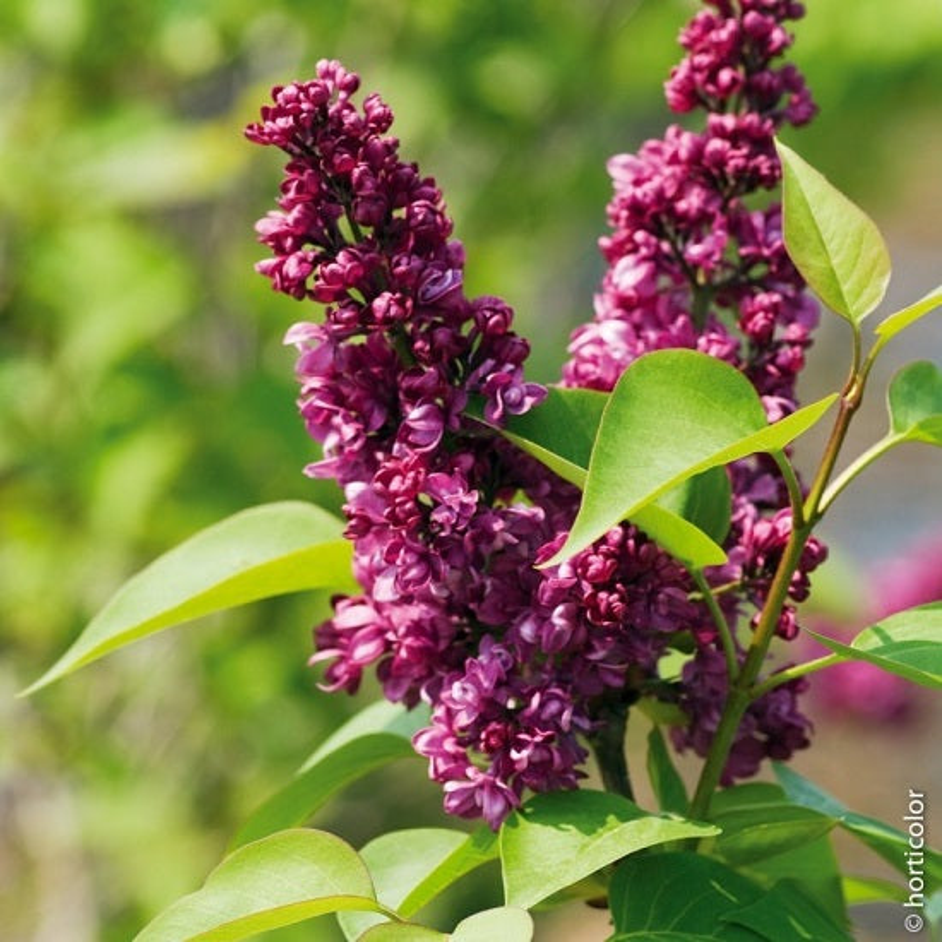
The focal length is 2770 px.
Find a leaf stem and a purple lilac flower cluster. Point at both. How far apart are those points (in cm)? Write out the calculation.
Leaf stem: at (773, 605), depth ≈ 63.3 cm
Purple lilac flower cluster: at (417, 453), depth ≈ 61.0 cm
Offset across the image ≈ 8.8 cm
Depth offset = 63.3 − 61.0 = 2.3 cm
Total distance = √(offset across the image² + depth offset²) = √(8.8² + 2.3²) = 9.1 cm
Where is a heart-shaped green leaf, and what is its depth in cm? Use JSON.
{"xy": [220, 578], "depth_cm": 66.7}
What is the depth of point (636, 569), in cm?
62.7
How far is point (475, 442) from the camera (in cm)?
63.3
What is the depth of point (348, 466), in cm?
62.7
